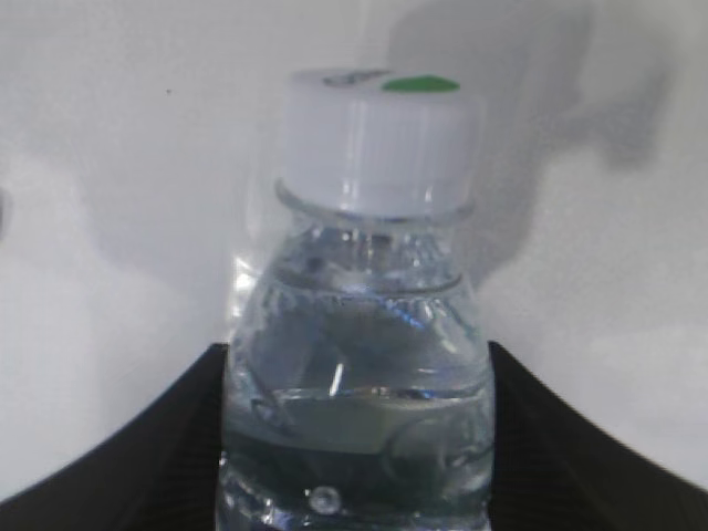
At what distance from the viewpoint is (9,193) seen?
0.398ft

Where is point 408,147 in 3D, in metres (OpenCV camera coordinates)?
(0.011, -0.021, 0.115)

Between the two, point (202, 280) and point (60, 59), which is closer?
point (60, 59)

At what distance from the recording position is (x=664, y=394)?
0.144 m

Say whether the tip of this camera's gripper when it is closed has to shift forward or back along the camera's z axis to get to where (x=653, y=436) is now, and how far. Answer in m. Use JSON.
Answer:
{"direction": "forward", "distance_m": 0.029}

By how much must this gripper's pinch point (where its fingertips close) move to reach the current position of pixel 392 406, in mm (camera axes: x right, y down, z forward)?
(7, 2, -29)

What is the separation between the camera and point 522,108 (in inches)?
4.46

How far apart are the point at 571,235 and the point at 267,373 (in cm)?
7.5

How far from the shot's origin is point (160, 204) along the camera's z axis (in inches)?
4.80

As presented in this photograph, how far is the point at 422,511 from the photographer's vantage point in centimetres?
9.4

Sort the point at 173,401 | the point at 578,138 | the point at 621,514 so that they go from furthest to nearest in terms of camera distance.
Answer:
1. the point at 578,138
2. the point at 173,401
3. the point at 621,514

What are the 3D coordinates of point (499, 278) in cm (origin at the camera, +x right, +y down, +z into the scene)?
(3.4, 0.8, 13.0)

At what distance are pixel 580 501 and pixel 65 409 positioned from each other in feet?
0.440

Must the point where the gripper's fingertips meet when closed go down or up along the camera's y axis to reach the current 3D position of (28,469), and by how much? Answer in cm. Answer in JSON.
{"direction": "down", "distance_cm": 3.9}

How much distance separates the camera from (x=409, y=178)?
0.118m

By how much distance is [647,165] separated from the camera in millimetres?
118

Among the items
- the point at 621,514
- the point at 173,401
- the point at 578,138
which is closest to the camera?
the point at 621,514

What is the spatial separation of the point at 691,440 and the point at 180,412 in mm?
139

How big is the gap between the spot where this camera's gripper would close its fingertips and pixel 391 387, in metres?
0.029

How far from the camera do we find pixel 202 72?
0.361 ft

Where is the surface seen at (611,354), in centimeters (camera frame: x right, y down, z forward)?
(6.5, 2.8, 13.9)

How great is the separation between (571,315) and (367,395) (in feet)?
0.220

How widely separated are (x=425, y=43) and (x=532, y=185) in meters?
0.039

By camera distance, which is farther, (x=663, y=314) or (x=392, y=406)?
(x=663, y=314)

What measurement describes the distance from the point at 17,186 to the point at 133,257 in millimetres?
28

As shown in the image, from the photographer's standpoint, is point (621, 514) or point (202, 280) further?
point (202, 280)

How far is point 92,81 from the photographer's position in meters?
0.111
